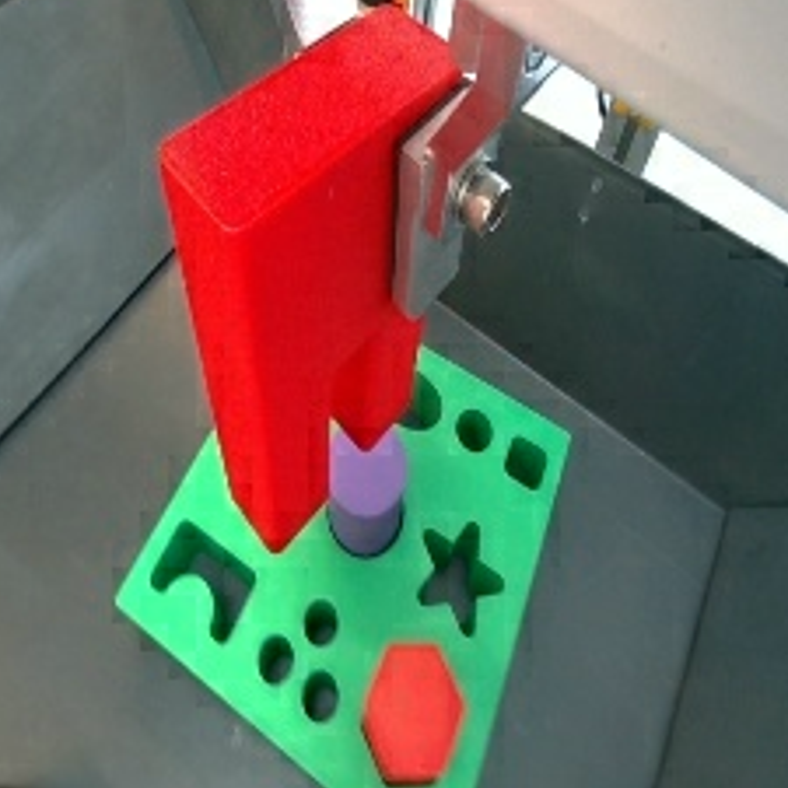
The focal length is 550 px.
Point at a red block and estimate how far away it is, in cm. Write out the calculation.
Position in the image: (415, 705)
Edge pixels: (365, 714), (460, 714)
Size in pixels = 460 − 365 = 95 px
Physical size ≈ 4.8 cm
Depth = focal length × physical size / size in pixels = 550 × 4.8 / 95 = 27.8 cm
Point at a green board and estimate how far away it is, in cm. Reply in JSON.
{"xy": [295, 639], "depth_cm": 33.6}
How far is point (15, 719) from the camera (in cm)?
35.9
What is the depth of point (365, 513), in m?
0.319
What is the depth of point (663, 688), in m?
0.372
